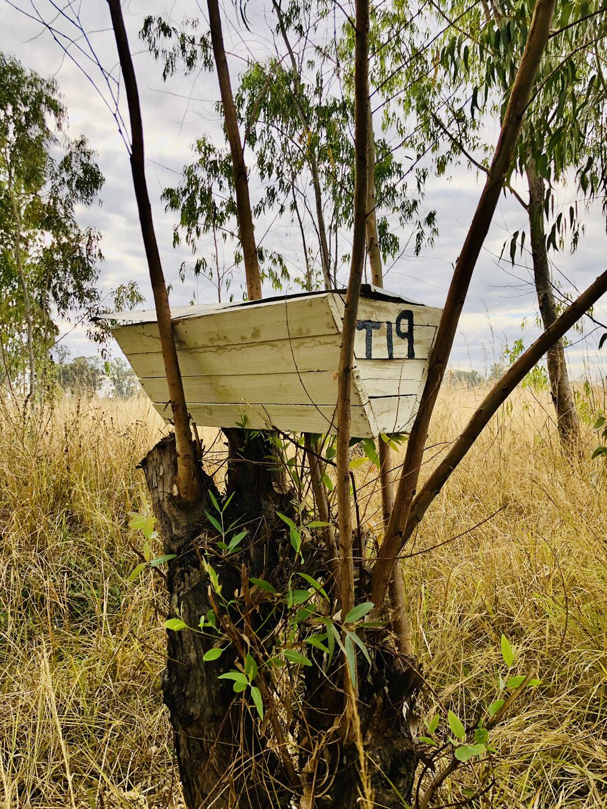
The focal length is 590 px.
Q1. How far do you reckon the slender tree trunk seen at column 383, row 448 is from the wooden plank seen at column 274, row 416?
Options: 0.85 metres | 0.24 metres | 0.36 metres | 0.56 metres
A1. 0.36 metres

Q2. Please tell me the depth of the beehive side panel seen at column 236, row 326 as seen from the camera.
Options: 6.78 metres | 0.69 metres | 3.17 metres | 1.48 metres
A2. 1.48 metres

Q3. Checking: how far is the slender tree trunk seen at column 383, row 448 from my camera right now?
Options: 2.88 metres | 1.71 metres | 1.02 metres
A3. 1.71 metres

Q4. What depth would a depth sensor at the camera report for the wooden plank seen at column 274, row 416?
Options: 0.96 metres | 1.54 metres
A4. 1.54 metres

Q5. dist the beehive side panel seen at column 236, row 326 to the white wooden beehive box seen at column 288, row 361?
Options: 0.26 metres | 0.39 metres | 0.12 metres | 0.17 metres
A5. 0.17 metres

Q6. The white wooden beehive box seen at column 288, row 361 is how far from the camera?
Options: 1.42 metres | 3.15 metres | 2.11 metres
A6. 1.42 metres

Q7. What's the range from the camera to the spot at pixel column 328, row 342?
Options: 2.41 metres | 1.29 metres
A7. 1.29 metres

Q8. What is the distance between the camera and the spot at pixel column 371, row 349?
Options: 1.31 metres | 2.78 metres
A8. 1.31 metres

